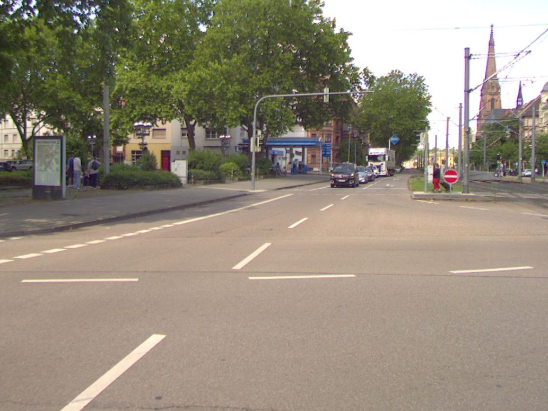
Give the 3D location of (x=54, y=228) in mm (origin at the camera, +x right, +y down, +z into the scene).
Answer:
(-5370, 555, 12420)

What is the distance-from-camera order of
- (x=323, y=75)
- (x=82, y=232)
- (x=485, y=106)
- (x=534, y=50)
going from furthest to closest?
(x=323, y=75)
(x=485, y=106)
(x=534, y=50)
(x=82, y=232)

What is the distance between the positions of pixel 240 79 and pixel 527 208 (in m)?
36.7

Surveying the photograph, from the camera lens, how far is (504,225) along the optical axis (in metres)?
13.9

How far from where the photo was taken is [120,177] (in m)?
27.6

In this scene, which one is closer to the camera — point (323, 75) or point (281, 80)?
point (281, 80)

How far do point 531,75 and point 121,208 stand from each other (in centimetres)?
2256

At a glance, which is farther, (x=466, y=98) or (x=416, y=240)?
(x=466, y=98)

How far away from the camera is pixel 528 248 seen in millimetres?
10220

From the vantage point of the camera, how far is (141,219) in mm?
15223

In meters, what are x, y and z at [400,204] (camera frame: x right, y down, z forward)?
(4.87, -0.07, 21.27)

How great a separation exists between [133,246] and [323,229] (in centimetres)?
496

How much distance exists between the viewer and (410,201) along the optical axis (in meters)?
22.5

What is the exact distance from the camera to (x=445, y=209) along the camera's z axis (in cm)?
1860

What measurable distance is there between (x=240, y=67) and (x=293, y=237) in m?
40.6

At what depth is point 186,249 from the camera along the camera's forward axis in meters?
9.33

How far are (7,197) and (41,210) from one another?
19.9 feet

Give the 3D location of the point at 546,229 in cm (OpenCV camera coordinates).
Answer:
(633, 51, 1322)

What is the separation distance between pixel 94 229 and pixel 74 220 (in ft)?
4.12

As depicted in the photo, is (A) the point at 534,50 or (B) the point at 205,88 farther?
(B) the point at 205,88

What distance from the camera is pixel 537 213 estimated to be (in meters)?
17.2

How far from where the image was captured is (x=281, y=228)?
12967mm

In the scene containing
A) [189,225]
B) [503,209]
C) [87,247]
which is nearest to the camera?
[87,247]
